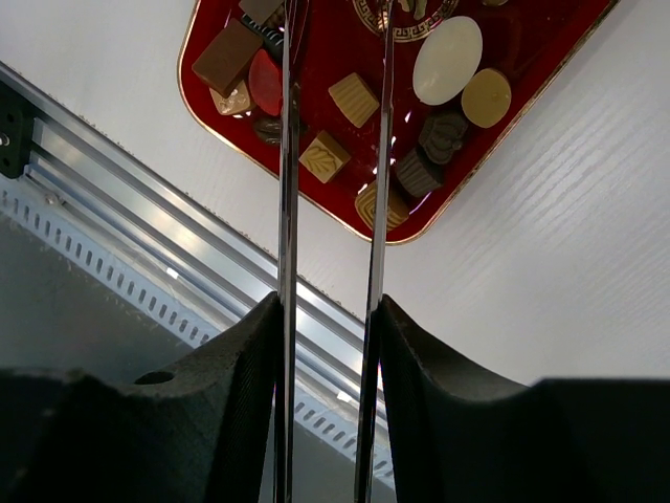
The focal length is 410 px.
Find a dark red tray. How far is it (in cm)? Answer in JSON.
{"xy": [531, 36], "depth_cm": 18.6}
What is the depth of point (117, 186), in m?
0.306
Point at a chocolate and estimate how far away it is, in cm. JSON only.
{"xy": [224, 62], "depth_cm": 21.2}
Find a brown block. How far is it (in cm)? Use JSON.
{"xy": [325, 157], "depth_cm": 22.7}
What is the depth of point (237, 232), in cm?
29.3
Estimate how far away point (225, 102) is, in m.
0.236
